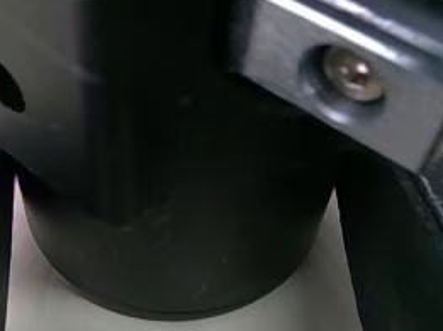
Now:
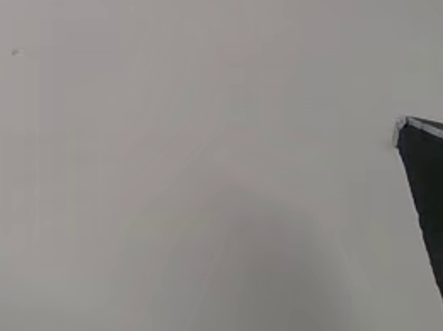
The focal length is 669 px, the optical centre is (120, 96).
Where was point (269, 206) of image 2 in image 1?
out of view
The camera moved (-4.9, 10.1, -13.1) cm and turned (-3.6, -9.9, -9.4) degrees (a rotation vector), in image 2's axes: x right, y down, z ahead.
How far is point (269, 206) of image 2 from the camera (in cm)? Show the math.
Match in image 1: out of view, so can't triangulate
Estimated depth ≈ 12.9 cm
